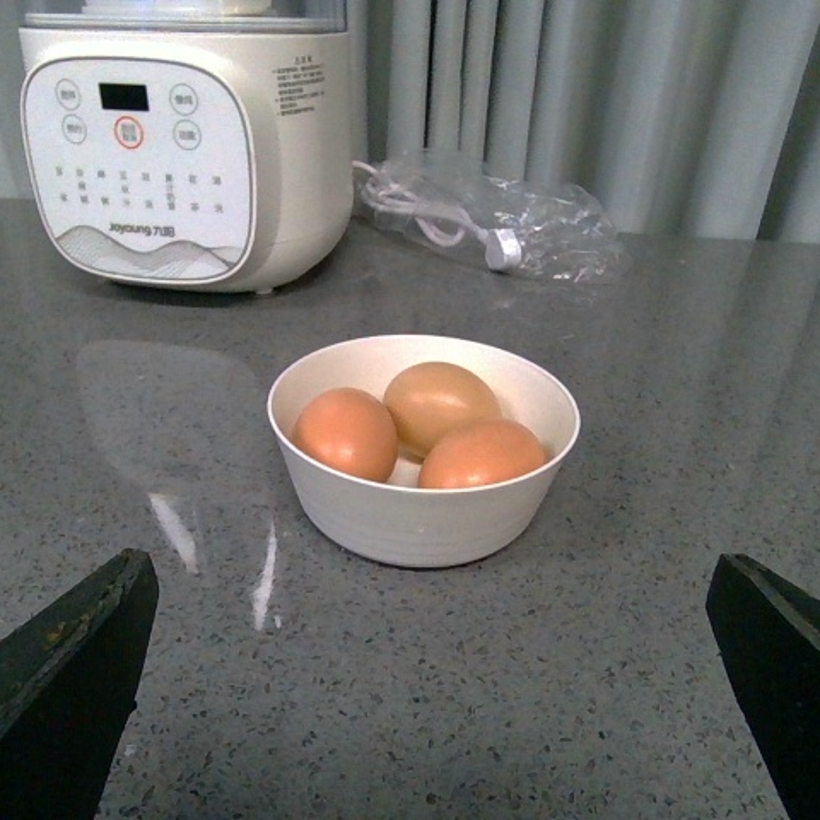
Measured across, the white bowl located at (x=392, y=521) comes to 4.1 inches.
